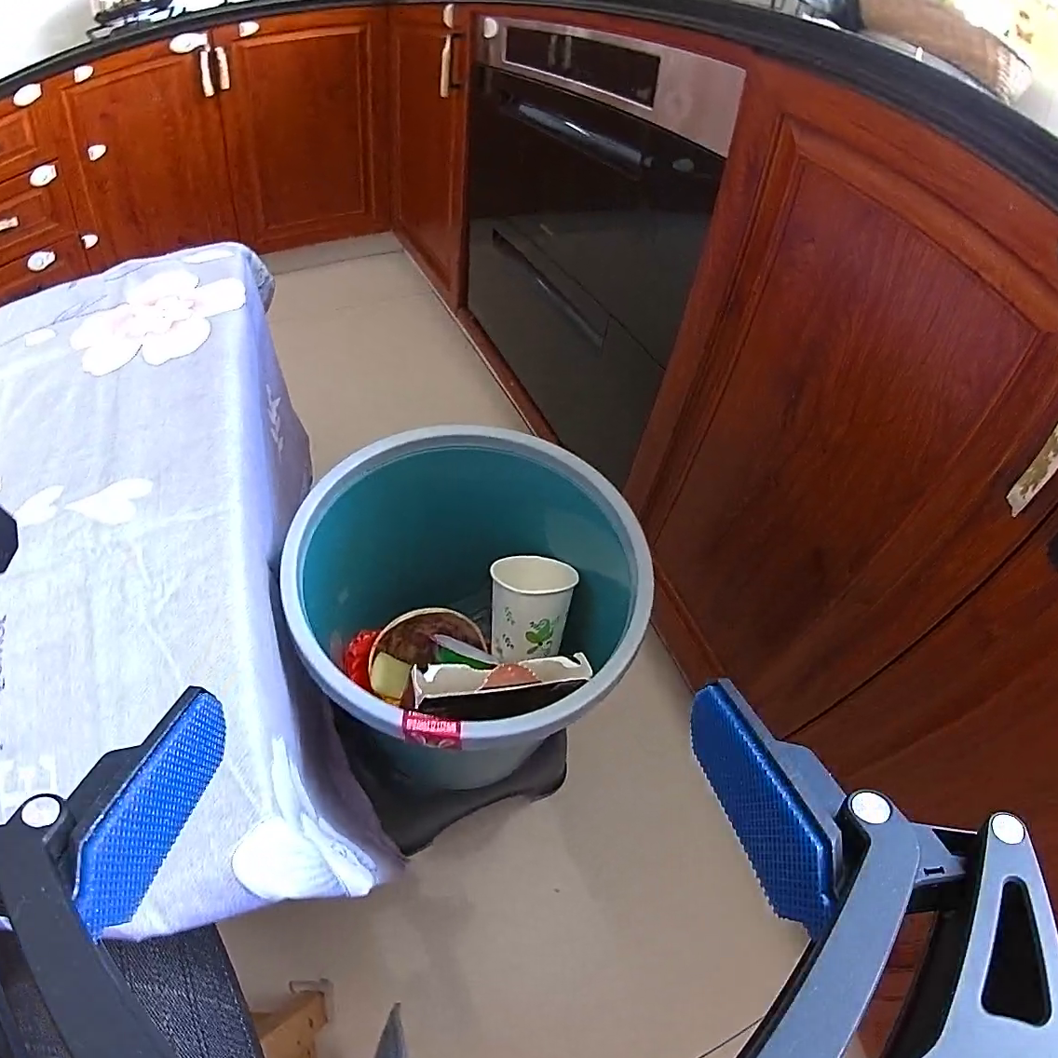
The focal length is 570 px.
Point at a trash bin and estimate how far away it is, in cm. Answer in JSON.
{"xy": [407, 523], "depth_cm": 46.4}
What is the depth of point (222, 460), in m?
0.330
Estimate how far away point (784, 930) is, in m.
0.517
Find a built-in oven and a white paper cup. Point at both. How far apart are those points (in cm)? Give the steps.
Built-in oven: at (598, 137), depth ~ 52.5 cm
White paper cup: at (531, 587), depth ~ 44.7 cm
Difference in the image plane ~ 50.0 cm
Depth difference = 52.5 - 44.7 = 7.8 cm
Distance = sqrt(difference in the image plane**2 + depth difference**2) = sqrt(50.0**2 + 7.8**2) = 50.6 cm
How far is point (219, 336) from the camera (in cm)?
41.2
